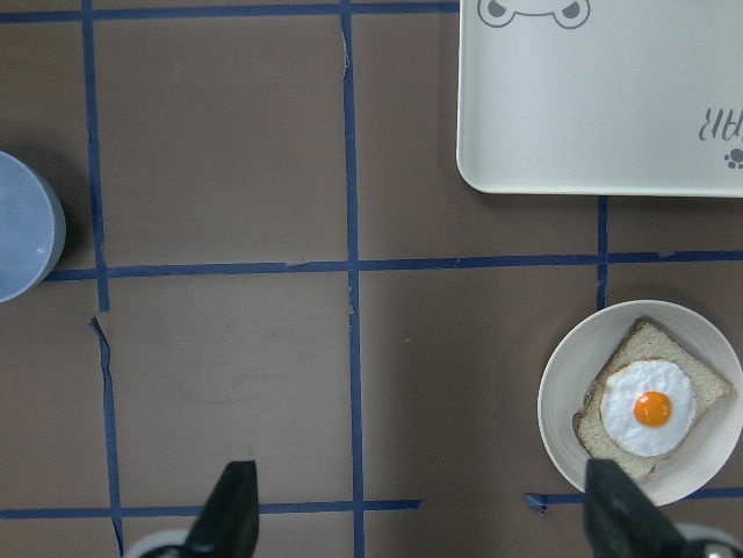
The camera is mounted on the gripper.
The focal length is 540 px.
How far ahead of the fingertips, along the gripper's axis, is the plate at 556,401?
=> 13.9 in.
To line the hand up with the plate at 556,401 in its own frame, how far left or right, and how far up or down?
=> 6.3 in right, 3.9 in down.
